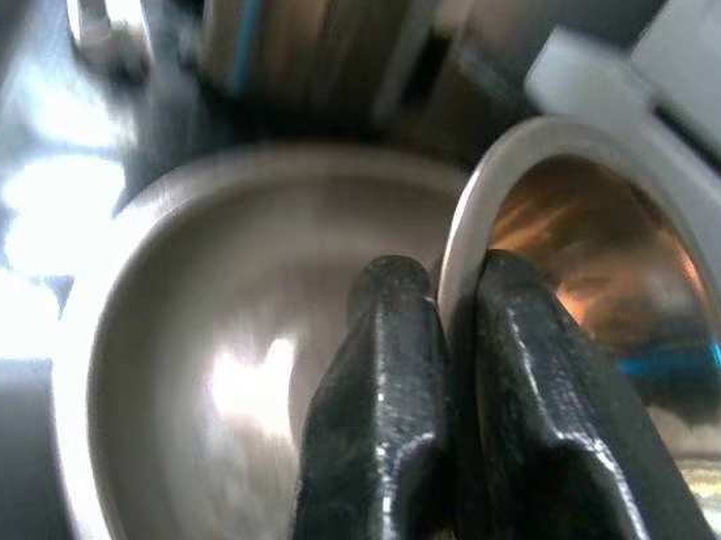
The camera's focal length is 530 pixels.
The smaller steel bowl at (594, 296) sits 15.6 cm from the camera.
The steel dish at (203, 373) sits 14.9 cm from the camera.
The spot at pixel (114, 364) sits 12.9 cm from the camera.
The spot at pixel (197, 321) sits 15.5 cm from the camera.
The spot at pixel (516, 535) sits 6.3 cm from the camera.
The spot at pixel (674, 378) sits 15.4 cm from the camera.
